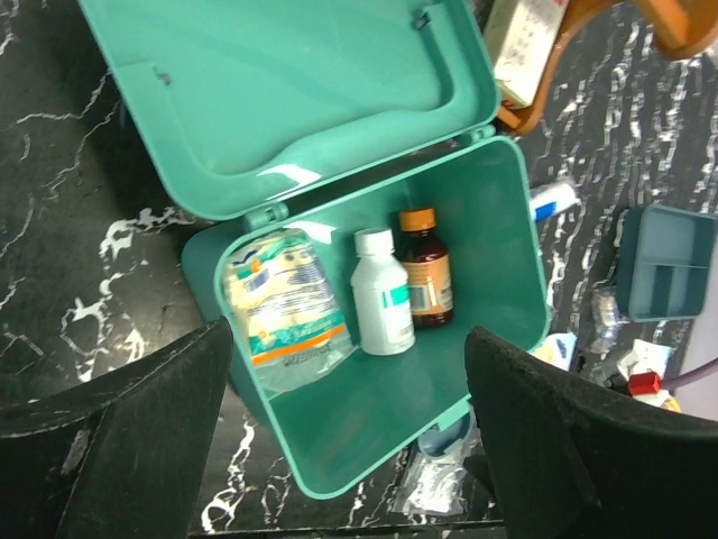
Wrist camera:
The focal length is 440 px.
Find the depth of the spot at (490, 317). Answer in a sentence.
It's 36.9cm away.
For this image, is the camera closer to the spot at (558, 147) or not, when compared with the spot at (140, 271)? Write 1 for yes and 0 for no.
0
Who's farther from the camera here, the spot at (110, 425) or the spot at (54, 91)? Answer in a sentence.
The spot at (54, 91) is the farther one.
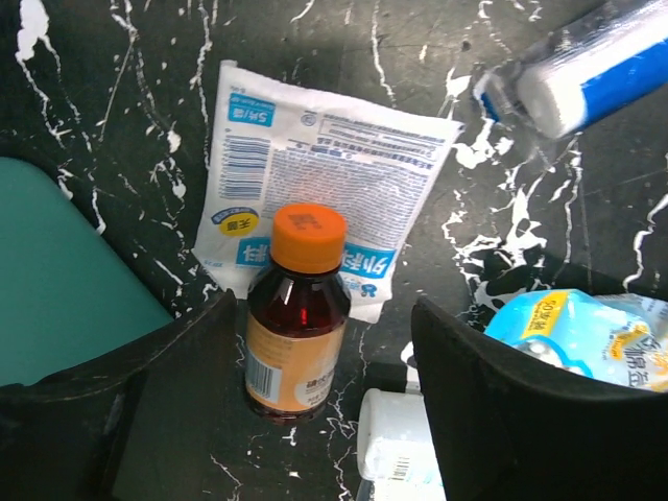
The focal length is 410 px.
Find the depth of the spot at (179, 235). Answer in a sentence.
It's 19.9cm away.
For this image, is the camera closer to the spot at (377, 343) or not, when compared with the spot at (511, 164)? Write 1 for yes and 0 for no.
0
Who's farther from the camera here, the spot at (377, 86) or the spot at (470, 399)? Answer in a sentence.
The spot at (377, 86) is the farther one.
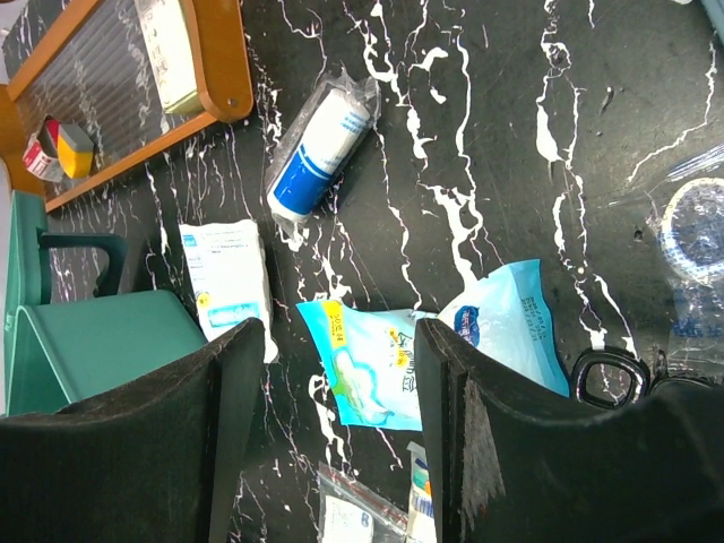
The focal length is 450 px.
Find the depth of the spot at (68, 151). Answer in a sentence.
It's 50.1cm away.
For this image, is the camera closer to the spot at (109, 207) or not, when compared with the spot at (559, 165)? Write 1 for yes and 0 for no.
0
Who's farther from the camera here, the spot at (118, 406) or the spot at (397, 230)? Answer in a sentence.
The spot at (397, 230) is the farther one.
